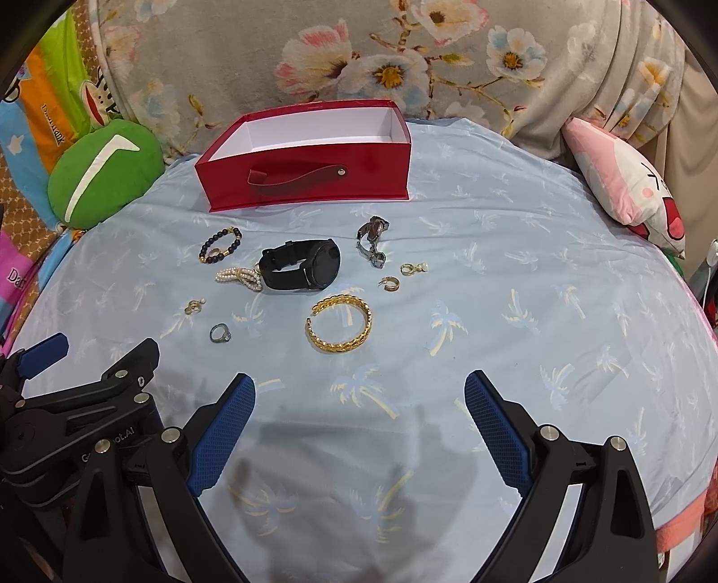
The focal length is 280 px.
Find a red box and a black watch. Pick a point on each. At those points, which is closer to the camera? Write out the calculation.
Red box: at (322, 150), depth ≈ 33.1 cm
Black watch: at (317, 270), depth ≈ 25.6 cm
Depths: 25.6 < 33.1
Answer: black watch
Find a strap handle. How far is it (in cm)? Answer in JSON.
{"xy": [258, 179], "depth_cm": 34.7}
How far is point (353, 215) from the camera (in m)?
0.365
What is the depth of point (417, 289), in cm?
27.2
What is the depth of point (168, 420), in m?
0.176
